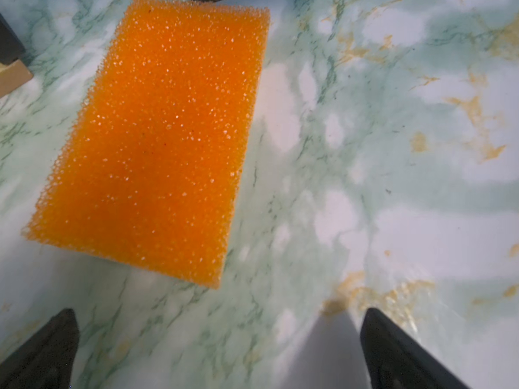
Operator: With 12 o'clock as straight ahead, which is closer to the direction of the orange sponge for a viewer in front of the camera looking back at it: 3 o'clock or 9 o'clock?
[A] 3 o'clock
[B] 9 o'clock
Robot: A
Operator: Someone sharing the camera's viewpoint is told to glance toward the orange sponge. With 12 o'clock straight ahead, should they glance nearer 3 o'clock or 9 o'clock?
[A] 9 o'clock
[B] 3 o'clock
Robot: A
